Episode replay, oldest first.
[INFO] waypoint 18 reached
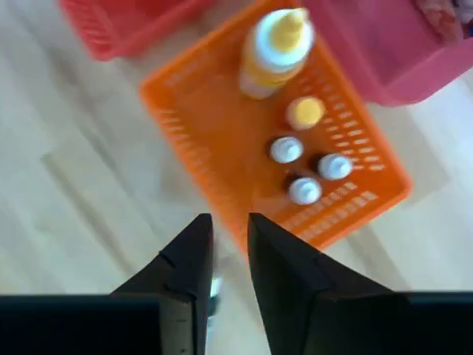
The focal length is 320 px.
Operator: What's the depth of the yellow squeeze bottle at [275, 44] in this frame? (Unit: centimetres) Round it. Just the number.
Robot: 15
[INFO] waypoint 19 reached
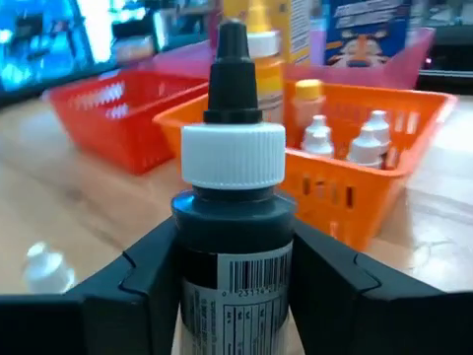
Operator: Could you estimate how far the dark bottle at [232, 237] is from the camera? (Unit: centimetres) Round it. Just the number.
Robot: 7
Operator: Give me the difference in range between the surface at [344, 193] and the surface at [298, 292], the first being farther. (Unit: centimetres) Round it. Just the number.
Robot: 6
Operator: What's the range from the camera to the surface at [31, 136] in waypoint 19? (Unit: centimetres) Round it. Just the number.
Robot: 37
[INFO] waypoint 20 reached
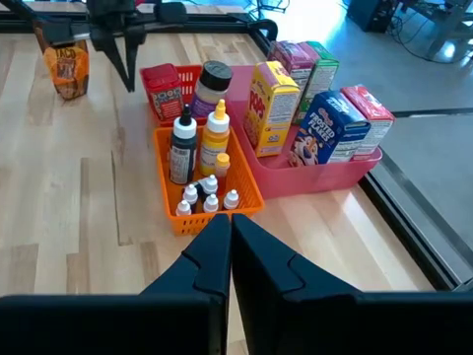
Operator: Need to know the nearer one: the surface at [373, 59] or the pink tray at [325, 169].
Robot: pink tray at [325, 169]
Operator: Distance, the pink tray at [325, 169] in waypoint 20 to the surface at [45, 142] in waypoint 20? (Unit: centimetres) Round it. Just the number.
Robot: 40
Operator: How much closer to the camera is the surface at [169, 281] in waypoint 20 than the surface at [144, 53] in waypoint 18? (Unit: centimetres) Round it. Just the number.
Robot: 19
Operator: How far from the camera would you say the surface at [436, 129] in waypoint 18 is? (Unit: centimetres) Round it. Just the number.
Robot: 27
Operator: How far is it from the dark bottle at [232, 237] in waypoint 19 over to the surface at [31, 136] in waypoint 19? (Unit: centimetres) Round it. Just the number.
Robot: 39
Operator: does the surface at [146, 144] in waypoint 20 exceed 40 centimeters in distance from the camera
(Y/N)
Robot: Y
